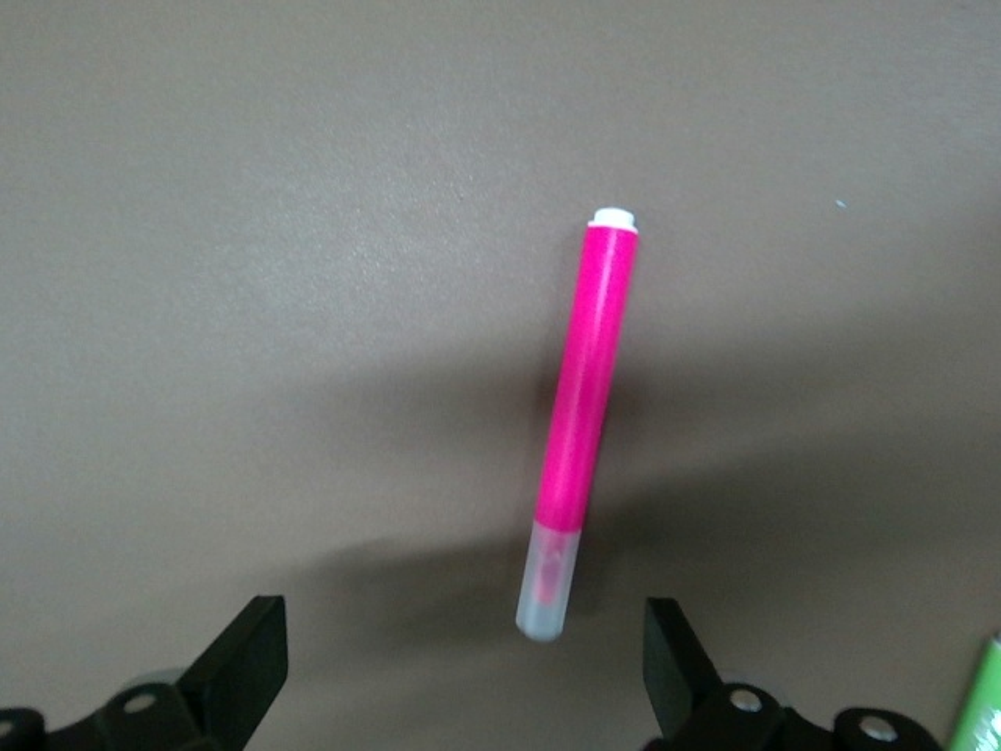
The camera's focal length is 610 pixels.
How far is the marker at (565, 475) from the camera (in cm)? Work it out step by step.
Physical span ~ 13.2 cm
Endpoints: (534, 640), (617, 209)
Apparent span = sqrt((617 - 534)**2 + (640 - 209)**2) = 439 px
Distance from the camera = focal length * physical span / apparent span = 610 * 13.2 / 439 = 18.3 cm
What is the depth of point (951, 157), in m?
0.177
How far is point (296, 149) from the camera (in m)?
0.174
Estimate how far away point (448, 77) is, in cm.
17.2
